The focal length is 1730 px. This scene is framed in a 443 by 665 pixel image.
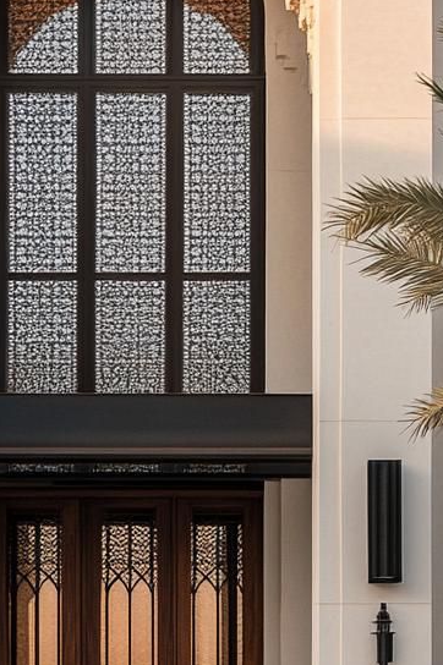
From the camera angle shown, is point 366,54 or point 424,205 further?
point 366,54

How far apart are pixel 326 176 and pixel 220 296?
2.01 meters

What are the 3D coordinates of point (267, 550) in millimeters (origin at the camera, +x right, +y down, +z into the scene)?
(413, 1981, 15880)

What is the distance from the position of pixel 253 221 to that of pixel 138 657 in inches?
162

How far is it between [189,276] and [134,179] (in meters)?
1.04

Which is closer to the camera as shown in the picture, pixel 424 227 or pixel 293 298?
pixel 424 227

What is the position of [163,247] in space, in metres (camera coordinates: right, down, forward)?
(-0.54, -0.79, 15.97)

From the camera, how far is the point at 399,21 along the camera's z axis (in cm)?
1450

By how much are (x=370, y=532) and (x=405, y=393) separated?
46.5 inches

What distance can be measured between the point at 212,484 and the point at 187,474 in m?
0.79

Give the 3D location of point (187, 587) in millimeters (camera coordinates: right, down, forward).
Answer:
(-311, 2330, 15961)

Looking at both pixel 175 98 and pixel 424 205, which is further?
pixel 175 98

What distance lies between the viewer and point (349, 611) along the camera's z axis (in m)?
14.3

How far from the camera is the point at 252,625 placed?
1597 cm

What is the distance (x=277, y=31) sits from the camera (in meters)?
16.0

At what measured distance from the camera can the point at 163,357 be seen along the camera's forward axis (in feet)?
52.3

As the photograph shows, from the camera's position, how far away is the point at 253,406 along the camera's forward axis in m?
14.7

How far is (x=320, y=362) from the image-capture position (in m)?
14.4

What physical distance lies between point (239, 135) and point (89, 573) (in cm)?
428

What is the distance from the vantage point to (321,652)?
14308mm

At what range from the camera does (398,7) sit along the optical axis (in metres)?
14.5
